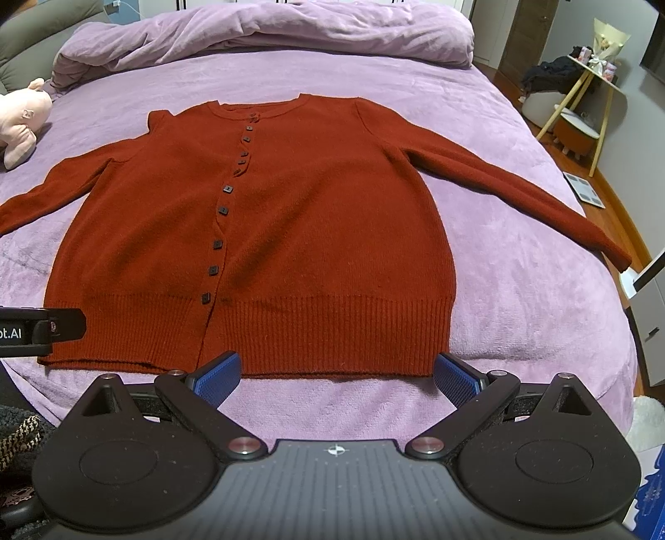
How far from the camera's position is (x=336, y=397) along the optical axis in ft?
0.783

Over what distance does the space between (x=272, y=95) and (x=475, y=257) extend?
0.492 m

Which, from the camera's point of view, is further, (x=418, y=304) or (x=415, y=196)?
(x=415, y=196)

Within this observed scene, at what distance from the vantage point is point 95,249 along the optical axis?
0.274m

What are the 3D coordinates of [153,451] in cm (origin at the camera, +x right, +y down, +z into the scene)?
(-3.7, 3.5, 4.8)

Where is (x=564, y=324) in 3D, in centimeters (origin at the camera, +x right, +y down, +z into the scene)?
(25.1, 4.7, 27.1)

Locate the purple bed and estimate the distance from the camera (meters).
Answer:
(519, 270), 0.296 meters

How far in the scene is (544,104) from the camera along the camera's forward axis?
1586 mm

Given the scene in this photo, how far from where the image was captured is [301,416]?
229 millimetres

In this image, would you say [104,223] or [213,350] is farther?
[104,223]

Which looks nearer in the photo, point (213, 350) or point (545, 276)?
point (213, 350)

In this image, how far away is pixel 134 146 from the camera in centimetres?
40.1

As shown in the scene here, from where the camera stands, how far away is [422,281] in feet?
0.921

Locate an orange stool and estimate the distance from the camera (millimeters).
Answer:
[577, 133], 1402 millimeters

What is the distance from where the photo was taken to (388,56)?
75.9cm

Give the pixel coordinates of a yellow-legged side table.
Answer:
[605,120]

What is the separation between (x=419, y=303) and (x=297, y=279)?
111mm

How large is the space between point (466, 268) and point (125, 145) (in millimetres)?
554

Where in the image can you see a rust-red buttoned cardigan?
(290, 216)

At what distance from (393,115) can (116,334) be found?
518 mm

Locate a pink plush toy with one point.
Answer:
[20,121]

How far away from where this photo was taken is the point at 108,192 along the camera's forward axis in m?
0.328

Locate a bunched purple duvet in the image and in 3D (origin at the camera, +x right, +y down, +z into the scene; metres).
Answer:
(270, 37), at (-0.205, -0.767, 0.731)
